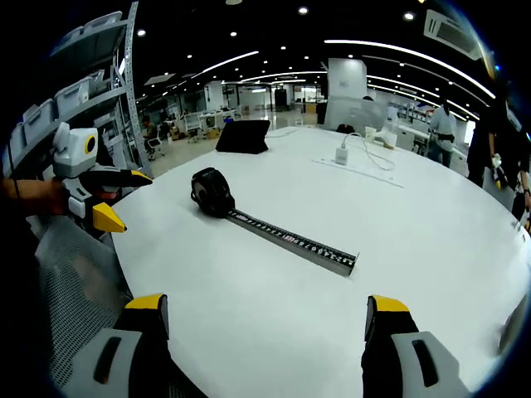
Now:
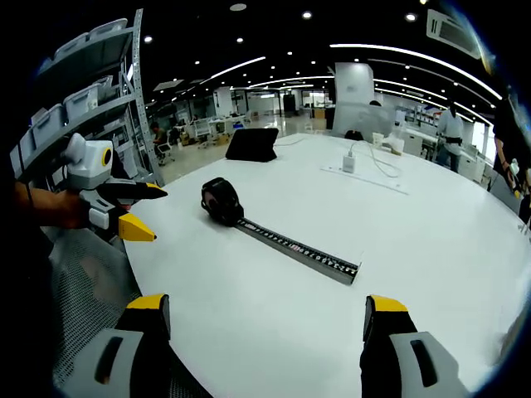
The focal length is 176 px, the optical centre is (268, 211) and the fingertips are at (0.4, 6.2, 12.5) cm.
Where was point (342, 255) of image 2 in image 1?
[338, 247]
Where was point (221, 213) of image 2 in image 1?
[210, 204]
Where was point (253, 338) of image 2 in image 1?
[249, 333]
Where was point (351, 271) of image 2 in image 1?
[349, 261]
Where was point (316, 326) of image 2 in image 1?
[314, 319]
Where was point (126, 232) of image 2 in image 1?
[98, 222]
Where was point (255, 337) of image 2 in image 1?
[252, 331]
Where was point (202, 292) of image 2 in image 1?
[192, 285]
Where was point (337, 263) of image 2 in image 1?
[333, 254]
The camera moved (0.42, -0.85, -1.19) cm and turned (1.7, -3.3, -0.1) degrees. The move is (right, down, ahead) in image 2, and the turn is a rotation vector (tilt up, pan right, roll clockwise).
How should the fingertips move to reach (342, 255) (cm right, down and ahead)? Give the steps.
Match in image 1: (338, 247)
Lens distortion: small
With the camera's turn undone = (338, 247) rotated by (-1.7, 3.3, 0.1) degrees = (350, 254)
Disparity in x = 350 - 342 = 8 px, too small to triangulate
Depth ≈ 25.2 cm
Right of the camera ≈ 11.6 cm
Down from the camera ≈ 6.9 cm
From the fingertips = (right, down, depth) - fingertips = (11.6, 6.9, 25.2) - (0.4, 6.2, 12.5) = (11.2, 0.7, 12.7) cm
Would closing now pinch that exact spot? no
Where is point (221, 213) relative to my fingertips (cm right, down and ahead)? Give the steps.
Match in image 1: (210, 204)
Lens distortion: small
With the camera's turn undone = (210, 204) rotated by (-1.7, 3.3, 0.1) degrees = (221, 209)
Disparity in y = 209 - 213 = -4 px, too small to triangulate
Depth ≈ 33.2 cm
Right of the camera ≈ -9.1 cm
Down from the camera ≈ 0.3 cm
From the fingertips = (right, down, depth) - fingertips = (-9.1, 0.3, 33.2) - (0.4, 6.2, 12.5) = (-9.5, -5.9, 20.7) cm
Would closing now pinch that exact spot? no
